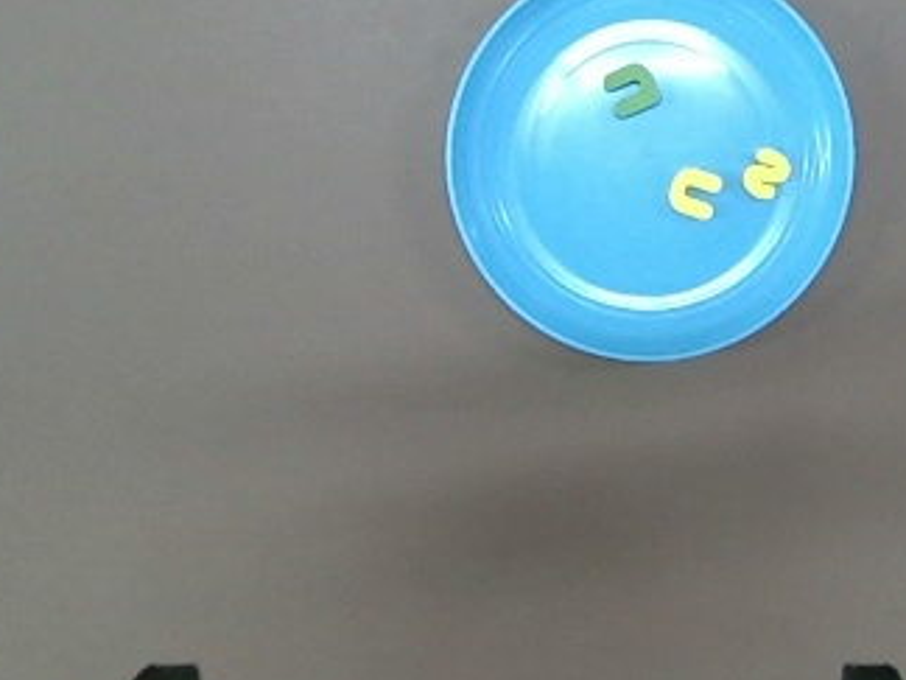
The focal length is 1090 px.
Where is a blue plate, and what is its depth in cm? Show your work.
Position in the image: (619, 258)
Opposite edges: (448, 156), (854, 156)
Size in the image = 854 - 448 = 406 px
Physical size ~ 19.6 cm
Depth = focal length * physical size / size in the image = 1090 * 19.6 / 406 = 52.6 cm
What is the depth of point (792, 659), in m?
0.584
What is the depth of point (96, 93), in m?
0.545
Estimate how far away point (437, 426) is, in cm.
56.8
